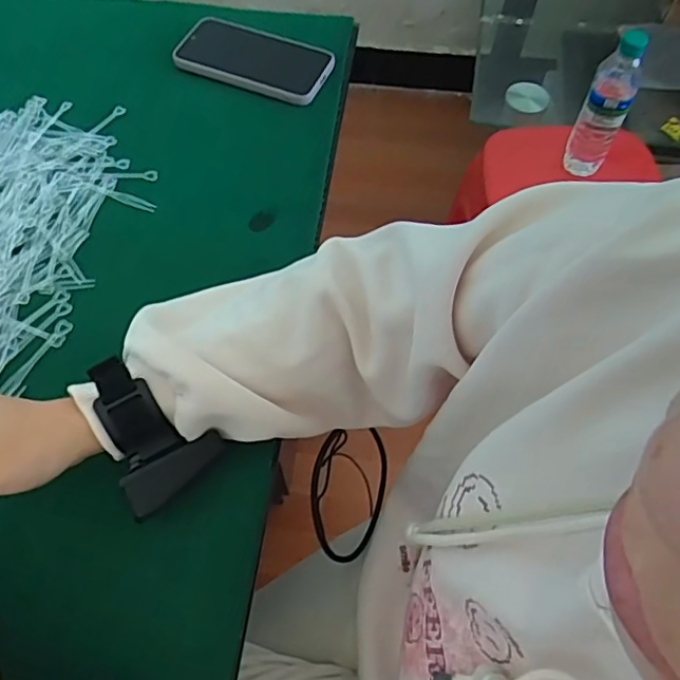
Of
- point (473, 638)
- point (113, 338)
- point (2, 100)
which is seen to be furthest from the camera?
point (2, 100)

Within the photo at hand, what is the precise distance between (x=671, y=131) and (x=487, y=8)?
0.57 m

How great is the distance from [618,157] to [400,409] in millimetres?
794

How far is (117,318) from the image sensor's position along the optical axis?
499mm

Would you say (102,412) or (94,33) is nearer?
(102,412)

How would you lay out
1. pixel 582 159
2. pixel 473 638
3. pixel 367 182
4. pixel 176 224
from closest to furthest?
pixel 473 638
pixel 176 224
pixel 582 159
pixel 367 182

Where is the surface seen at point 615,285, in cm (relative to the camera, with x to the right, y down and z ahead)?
(12.0, -2.4, 26.6)

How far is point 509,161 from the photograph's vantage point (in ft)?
3.32

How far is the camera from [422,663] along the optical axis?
348 millimetres

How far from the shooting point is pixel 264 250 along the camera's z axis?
21.19 inches

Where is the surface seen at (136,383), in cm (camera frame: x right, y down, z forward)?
(-12.9, 2.8, 38.6)

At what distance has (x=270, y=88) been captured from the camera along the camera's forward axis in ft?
1.99

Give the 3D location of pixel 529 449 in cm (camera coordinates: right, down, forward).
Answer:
(9.3, 5.4, 29.9)

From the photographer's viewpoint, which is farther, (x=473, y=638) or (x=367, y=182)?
(x=367, y=182)

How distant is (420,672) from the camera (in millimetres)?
348

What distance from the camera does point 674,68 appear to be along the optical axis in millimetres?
1069

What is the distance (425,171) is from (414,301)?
1.23 meters

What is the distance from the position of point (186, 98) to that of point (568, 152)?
63.5 centimetres

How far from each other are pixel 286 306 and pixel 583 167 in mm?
730

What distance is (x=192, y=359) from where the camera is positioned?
389 millimetres

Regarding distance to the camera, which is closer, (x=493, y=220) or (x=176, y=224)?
(x=493, y=220)

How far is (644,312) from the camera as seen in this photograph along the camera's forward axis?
0.857 feet

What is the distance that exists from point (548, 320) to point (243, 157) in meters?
0.38
